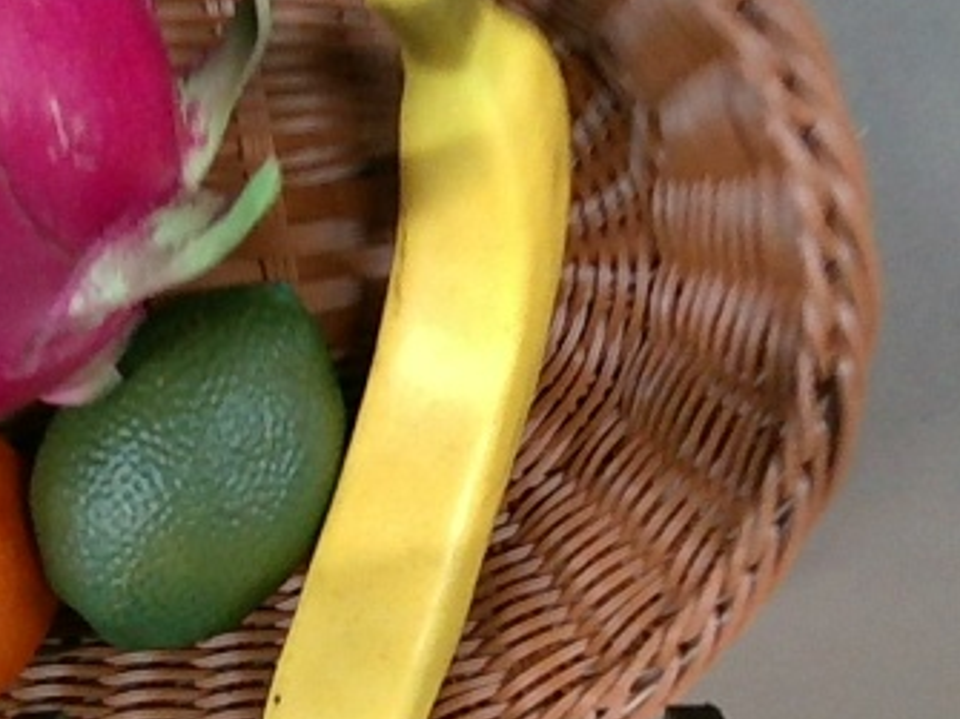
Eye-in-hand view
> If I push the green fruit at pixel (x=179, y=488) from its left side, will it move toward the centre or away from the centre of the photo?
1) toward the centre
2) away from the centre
1
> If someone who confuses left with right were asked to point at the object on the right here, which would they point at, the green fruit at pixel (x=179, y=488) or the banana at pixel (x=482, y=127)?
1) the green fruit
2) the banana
1
